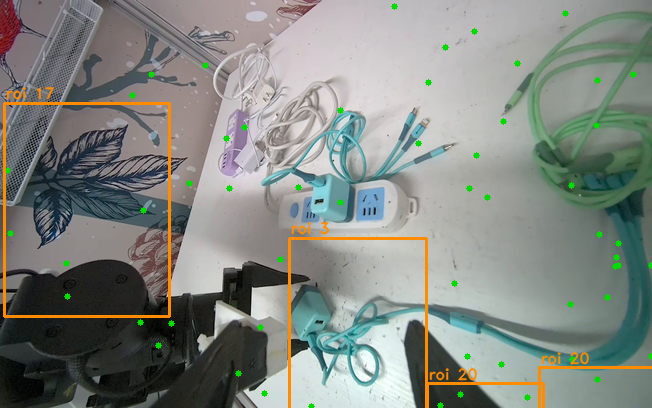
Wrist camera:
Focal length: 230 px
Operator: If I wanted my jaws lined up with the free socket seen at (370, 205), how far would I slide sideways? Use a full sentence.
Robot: The lateral offset of the free socket seen at (370, 205) from the gripper fingertips is 52mm right.
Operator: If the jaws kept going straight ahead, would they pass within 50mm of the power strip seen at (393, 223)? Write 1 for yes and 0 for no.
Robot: 0
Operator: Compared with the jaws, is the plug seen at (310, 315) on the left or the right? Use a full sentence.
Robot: Relative to the end effector, the plug seen at (310, 315) falls on the left.
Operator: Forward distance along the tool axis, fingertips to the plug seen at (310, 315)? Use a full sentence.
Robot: Along where the gripper points, the separation between its tips and the plug seen at (310, 315) is 118mm.
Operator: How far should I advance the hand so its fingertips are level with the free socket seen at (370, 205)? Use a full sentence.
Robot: Depth-wise, along the approach, the free socket seen at (370, 205) lies in front of the fingers by 158mm.
